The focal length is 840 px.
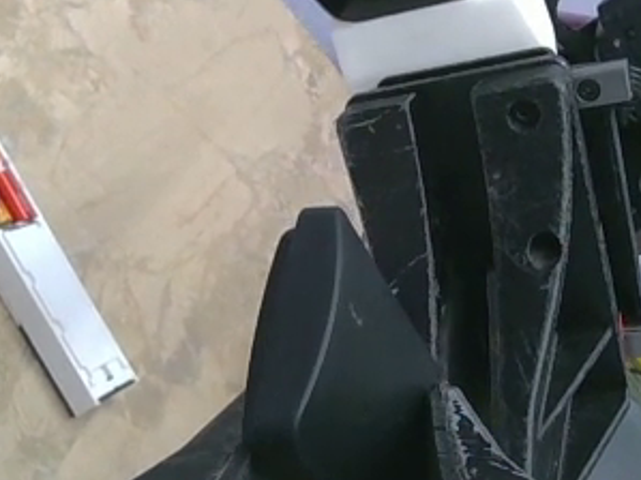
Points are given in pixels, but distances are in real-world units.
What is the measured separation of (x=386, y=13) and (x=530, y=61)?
42mm

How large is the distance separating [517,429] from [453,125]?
0.265 feet

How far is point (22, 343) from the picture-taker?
407mm

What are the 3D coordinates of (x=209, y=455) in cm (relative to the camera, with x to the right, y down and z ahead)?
(-1.4, 2.7, 10.6)

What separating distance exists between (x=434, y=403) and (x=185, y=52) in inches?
20.59

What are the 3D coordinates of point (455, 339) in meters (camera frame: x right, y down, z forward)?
(0.034, 0.025, 0.208)

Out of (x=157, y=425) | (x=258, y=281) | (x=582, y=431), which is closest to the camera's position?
(x=582, y=431)

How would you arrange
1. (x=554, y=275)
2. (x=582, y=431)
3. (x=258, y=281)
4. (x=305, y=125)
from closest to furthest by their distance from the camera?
(x=554, y=275)
(x=582, y=431)
(x=258, y=281)
(x=305, y=125)

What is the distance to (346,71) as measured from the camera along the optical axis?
0.24 metres

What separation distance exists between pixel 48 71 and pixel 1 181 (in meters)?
0.11

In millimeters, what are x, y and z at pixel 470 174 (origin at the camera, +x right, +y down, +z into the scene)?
(40, -17, 222)

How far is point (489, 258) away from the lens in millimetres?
222

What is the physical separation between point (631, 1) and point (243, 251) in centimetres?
34.4

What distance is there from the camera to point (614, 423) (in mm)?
222

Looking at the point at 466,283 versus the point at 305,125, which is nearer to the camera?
the point at 466,283

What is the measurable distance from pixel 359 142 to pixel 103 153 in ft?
1.05

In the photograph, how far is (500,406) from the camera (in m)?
0.19

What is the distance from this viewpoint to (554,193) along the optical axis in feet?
0.65

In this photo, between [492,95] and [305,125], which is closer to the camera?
[492,95]

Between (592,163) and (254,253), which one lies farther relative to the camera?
(254,253)

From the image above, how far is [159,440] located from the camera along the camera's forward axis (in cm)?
44.1

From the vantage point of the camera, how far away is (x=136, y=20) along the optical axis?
0.58 metres

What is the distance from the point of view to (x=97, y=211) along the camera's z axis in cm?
48.1
